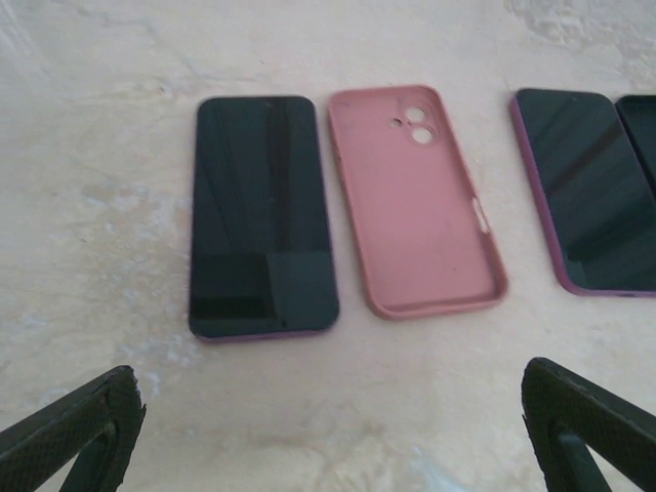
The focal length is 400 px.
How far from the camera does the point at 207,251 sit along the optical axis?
0.645 feet

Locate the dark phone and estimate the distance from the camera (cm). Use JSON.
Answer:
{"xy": [262, 220], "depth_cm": 20.7}

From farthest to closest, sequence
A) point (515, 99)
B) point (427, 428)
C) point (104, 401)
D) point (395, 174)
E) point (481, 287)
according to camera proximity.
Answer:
point (515, 99) > point (395, 174) > point (481, 287) > point (427, 428) > point (104, 401)

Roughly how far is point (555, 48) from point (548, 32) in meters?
0.020

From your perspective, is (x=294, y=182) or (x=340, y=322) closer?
(x=340, y=322)

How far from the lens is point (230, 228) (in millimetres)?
203

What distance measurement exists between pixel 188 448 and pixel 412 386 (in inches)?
3.96

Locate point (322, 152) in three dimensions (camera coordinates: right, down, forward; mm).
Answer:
(-1, -54, 238)

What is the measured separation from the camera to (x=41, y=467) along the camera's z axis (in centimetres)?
6.2

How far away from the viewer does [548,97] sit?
271 mm

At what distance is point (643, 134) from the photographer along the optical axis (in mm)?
269

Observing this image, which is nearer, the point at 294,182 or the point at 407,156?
the point at 294,182

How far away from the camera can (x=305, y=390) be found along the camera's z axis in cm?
17.9

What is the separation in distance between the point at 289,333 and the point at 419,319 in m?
0.065

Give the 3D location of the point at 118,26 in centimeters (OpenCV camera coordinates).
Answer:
(-14.4, -15.2, 27.7)

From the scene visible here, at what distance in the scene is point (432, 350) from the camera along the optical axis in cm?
19.2

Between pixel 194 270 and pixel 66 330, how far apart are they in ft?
0.205

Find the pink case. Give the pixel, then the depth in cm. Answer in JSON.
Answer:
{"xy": [416, 205], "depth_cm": 22.5}

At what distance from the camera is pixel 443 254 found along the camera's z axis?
0.213 meters
